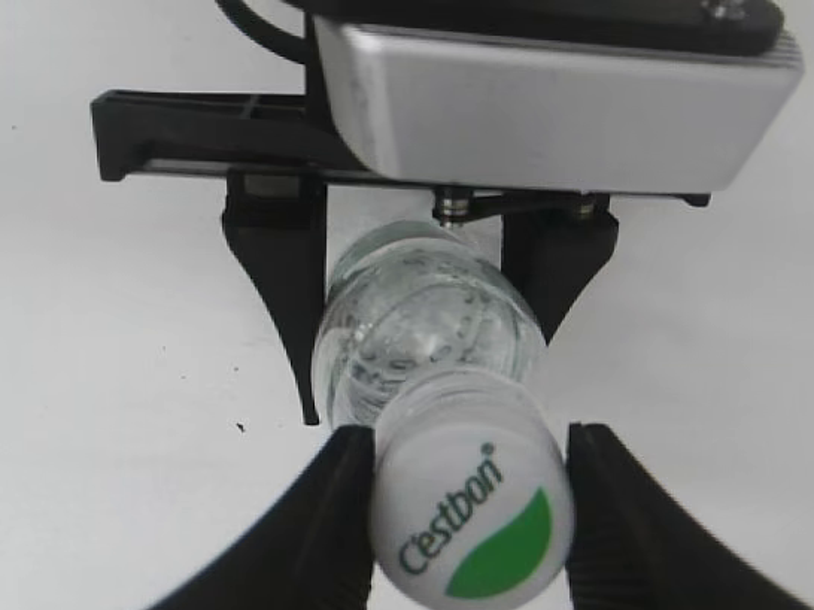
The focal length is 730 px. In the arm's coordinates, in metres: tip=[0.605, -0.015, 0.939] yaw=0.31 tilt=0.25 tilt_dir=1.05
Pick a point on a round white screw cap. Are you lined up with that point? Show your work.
Round white screw cap: at (468, 515)
Spot straight below the gripper: (473, 484)
Gap right in the image ≈ -0.004 m
Gap up in the image ≈ 0.003 m
Image right, in the arm's axes = (cos(yaw), sin(yaw)) = (cos(0.31), sin(0.31)) = (0.952, 0.305)
Image up, in the arm's axes = (-sin(yaw), cos(yaw)) = (-0.305, 0.952)
Move = gap right × image right + gap up × image up = -0.004 × (0.952, 0.305) + 0.003 × (-0.305, 0.952) = (-0.005, 0.002) m
Target = tip + move = (0.605, -0.015) + (-0.005, 0.002) = (0.600, -0.013) m
Distance to move = √((-0.005)² + 0.002²) = 0.005 m
Lined up (within 0.02 m)? 0.005 < 0.02, so yes
